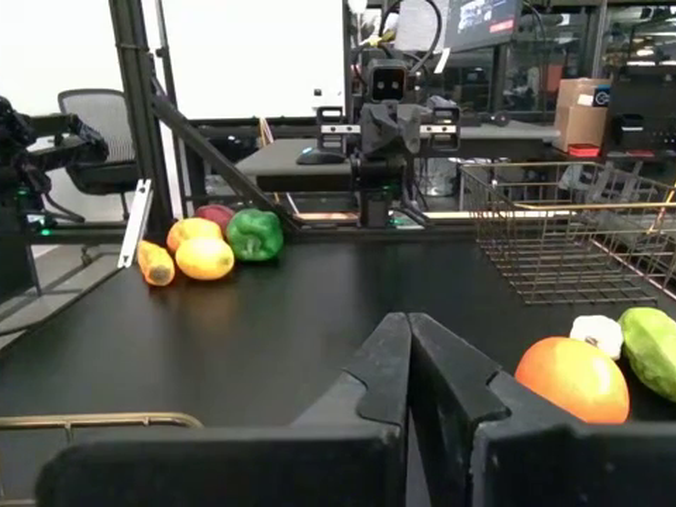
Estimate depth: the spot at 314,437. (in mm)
37 millimetres.
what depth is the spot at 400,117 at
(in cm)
53.6 centimetres.
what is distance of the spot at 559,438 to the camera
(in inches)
1.5 inches.
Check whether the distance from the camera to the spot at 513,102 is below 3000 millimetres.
No.
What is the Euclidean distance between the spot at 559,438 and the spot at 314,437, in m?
0.022 metres.
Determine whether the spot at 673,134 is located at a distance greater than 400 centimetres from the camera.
No.
